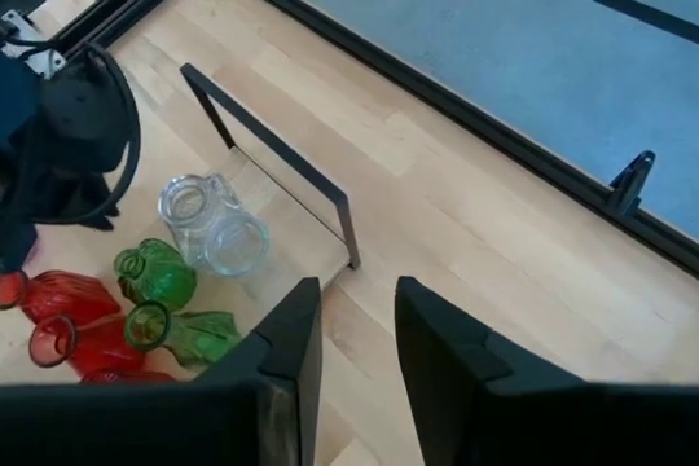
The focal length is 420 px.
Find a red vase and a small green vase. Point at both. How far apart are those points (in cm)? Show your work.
Red vase: at (58, 293), depth ≈ 38.4 cm
Small green vase: at (155, 277), depth ≈ 37.5 cm
Gap across the image ≈ 9.5 cm
Depth gap = 38.4 - 37.5 = 0.9 cm
Distance = sqrt(gap across the image^2 + depth gap^2) = sqrt(9.5^2 + 0.9^2) = 9.5 cm
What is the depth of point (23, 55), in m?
0.618
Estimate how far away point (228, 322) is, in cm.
40.9
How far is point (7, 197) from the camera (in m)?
0.258
